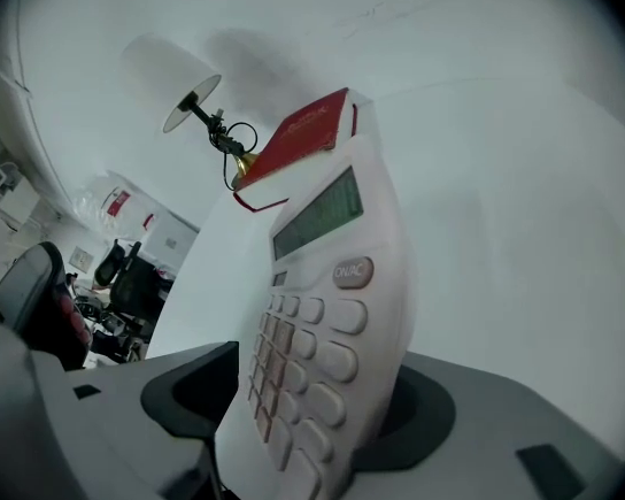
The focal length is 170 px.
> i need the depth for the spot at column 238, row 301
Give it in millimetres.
208
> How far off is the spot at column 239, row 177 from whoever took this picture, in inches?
14.3
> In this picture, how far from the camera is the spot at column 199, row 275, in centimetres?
29.3
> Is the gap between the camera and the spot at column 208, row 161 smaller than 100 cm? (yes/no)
yes
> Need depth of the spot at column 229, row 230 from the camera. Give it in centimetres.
31.6
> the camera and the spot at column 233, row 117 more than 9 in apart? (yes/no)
yes
